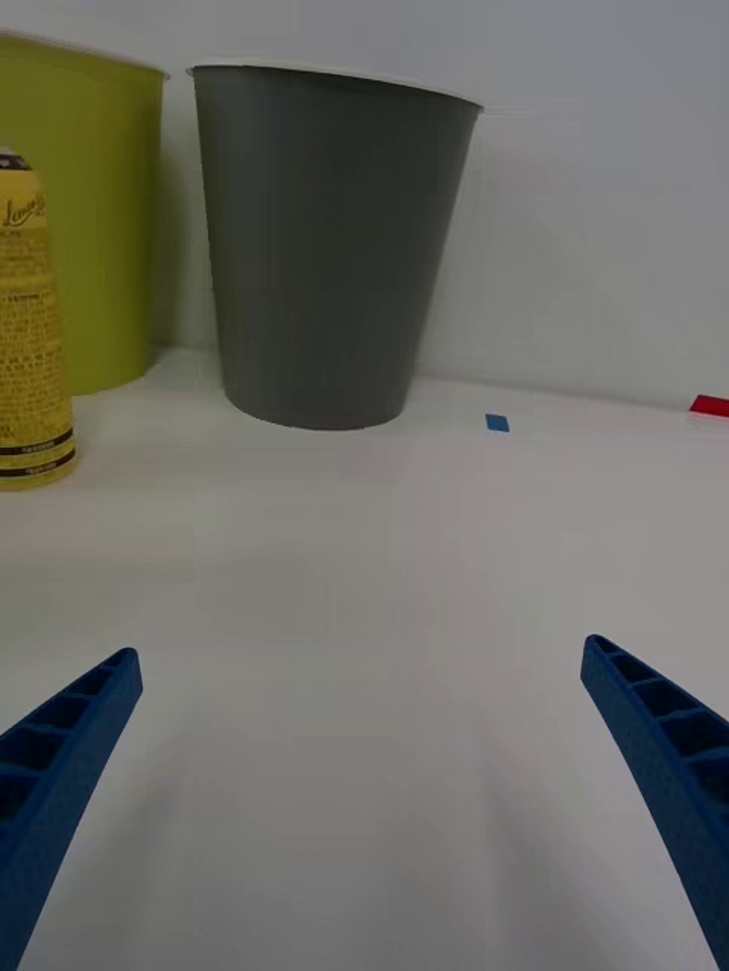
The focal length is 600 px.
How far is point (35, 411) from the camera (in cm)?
32.1
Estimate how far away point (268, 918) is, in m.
0.163
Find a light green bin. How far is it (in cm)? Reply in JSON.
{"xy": [84, 214], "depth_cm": 40.7}
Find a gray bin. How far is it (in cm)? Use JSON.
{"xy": [325, 251], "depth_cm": 38.9}
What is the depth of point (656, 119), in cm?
49.5
